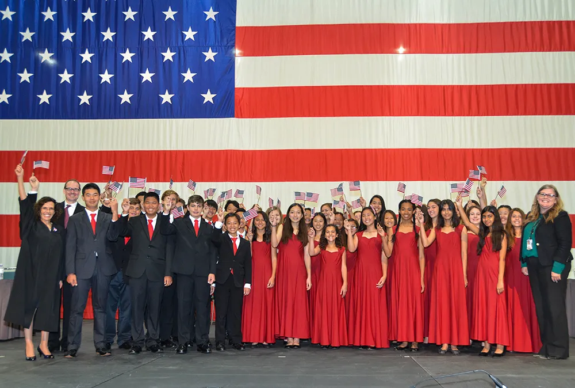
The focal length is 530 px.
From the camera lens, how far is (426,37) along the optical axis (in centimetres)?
929

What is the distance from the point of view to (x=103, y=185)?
9.18m

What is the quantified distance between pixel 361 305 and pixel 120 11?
6987mm

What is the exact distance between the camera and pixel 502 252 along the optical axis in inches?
229

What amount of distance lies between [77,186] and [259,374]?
2.95 m

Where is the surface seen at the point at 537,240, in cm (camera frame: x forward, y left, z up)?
(566, -267, -49)

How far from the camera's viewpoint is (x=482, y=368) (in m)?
4.93

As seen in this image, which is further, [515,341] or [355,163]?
[355,163]

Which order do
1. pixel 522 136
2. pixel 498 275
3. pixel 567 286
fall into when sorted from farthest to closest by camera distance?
pixel 522 136 > pixel 567 286 > pixel 498 275

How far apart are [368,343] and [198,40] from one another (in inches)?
243

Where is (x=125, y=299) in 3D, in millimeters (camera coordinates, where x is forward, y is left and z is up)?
(6266, 1916, -1238)

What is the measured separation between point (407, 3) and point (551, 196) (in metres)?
5.08

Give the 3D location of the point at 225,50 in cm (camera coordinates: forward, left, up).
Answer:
(949, 110, 255)

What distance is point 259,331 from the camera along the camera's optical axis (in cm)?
627

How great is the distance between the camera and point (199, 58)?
9477mm

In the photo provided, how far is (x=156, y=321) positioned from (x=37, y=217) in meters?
1.64

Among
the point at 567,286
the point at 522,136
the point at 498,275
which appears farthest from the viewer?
the point at 522,136

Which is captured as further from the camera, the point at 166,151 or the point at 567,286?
the point at 166,151

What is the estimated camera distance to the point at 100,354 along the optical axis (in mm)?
5496

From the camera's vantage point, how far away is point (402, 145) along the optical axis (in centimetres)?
905

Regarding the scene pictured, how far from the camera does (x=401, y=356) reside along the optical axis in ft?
18.3

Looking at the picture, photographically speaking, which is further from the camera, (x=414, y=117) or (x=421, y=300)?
(x=414, y=117)

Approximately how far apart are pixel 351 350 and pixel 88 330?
3.86 meters
